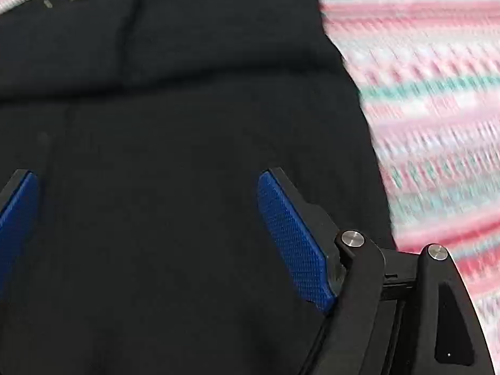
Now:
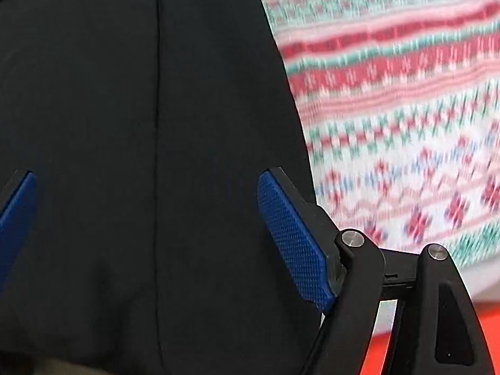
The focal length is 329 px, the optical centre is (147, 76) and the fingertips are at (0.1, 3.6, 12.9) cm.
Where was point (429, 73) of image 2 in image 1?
[493, 269]
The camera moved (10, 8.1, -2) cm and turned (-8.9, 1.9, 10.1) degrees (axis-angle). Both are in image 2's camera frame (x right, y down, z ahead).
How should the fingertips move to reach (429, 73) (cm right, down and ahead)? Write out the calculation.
Match in image 1: (493, 269)
Lens distortion: too large to triangulate
Depth: about 14.9 cm
Right of the camera: about 17.7 cm
Down from the camera: about -0.2 cm
From the fingertips = (right, down, depth) - fingertips = (17.7, -0.2, 14.9) - (0.1, 3.6, 12.9) = (17.6, -3.8, 2.0) cm
Is that point where the fingertips would close? no
